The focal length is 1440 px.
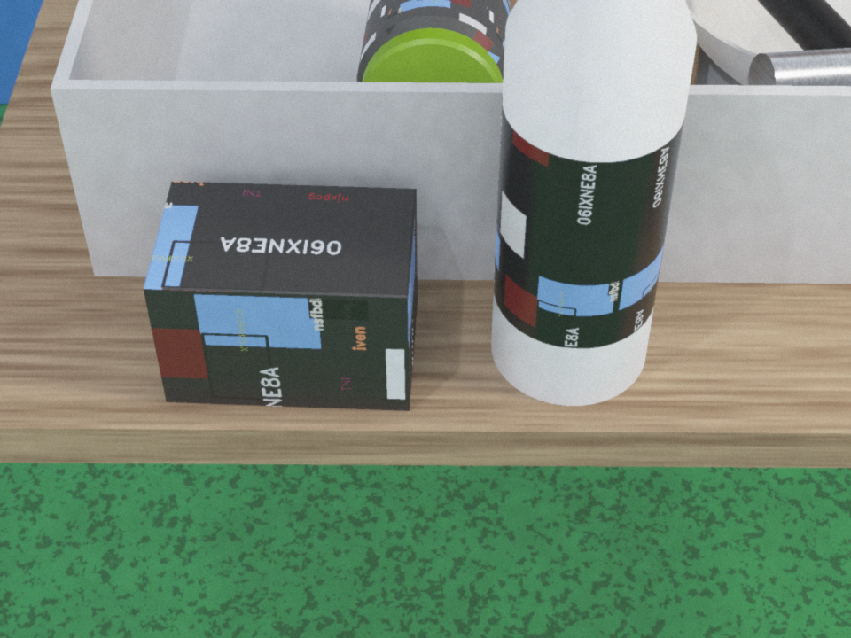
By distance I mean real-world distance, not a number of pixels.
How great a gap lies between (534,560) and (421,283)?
973 millimetres

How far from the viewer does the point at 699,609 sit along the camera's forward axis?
1.611 metres

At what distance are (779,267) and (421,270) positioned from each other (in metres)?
0.182

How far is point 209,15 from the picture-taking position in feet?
2.950

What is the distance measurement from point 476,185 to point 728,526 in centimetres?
109.2

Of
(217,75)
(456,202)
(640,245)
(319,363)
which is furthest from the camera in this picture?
(217,75)

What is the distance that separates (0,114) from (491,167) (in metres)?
1.707

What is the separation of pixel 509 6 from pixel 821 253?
212mm

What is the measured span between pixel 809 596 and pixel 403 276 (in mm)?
1135

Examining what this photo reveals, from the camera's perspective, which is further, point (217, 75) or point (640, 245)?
point (217, 75)

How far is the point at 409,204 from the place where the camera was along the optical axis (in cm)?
66.4

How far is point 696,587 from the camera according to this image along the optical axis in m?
1.630

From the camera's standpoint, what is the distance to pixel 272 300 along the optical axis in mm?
629

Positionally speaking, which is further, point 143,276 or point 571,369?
point 143,276

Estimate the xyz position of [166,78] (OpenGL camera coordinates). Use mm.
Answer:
(-154, 143, -854)

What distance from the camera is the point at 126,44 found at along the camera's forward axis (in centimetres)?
78.0

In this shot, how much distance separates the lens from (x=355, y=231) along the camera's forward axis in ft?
2.138

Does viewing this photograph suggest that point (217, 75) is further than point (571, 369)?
Yes

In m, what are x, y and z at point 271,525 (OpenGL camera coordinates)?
(-0.181, -0.244, -1.690)

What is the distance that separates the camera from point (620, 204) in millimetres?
591

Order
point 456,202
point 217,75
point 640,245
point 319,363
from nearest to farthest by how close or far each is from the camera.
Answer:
point 640,245, point 319,363, point 456,202, point 217,75

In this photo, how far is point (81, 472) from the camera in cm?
174.5

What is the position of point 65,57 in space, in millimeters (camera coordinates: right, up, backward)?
(-169, 123, -673)
